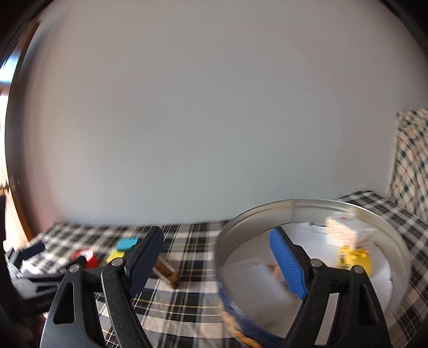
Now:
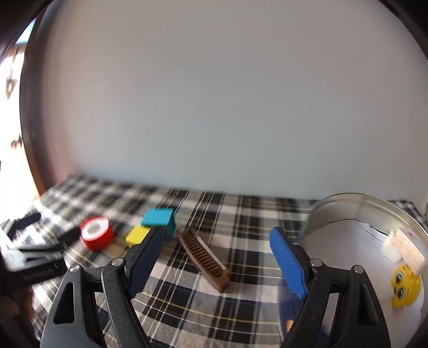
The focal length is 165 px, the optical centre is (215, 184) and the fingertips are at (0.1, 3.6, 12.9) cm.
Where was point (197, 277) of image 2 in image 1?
[158, 281]
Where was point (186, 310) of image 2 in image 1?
[150, 303]
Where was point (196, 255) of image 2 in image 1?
[156, 266]
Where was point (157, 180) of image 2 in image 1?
[127, 222]
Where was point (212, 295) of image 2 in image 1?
[168, 291]
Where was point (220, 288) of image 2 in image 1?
[173, 286]
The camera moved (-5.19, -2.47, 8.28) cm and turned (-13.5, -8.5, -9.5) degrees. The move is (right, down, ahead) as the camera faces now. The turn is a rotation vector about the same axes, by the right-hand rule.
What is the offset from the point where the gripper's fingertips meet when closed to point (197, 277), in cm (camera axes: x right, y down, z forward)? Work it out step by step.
In image 1: (158, 281)
Lens distortion: too large to triangulate
Depth ≈ 16.5 cm
Right of the camera ≈ -2.0 cm
Down from the camera ≈ 10.6 cm
From the fingertips = (right, down, depth) - fingertips = (-2.0, 10.6, 16.5) - (0.1, 3.6, 12.9) = (-2.1, 7.0, 3.6) cm
Between the fingers? no
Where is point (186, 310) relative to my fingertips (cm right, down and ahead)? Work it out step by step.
In image 1: (150, 303)
Lens distortion: large, but it has little effect on this depth
Corrected for the turn = (150, 303) rotated by (13.5, 8.5, 9.5) degrees = (170, 240)
Disparity in y = 240 - 310 = -70 px
Pixels from centre = 240 - 184 = 56 px
Depth = (focal length × move down - pixels from centre × move ahead) / disparity = (165 × (-2.47) - 56 × 8.28) / (-70) = (-407.55 - 463.68) / (-70) = -871.23 / (-70) = 12.4 cm
Right of the camera ≈ -2.9 cm
Down from the camera ≈ 12.3 cm
From the fingertips = (right, down, depth) - fingertips = (-2.9, 12.3, 12.4) - (0.1, 3.6, 12.9) = (-3.0, 8.7, -0.5) cm
Between the fingers? no
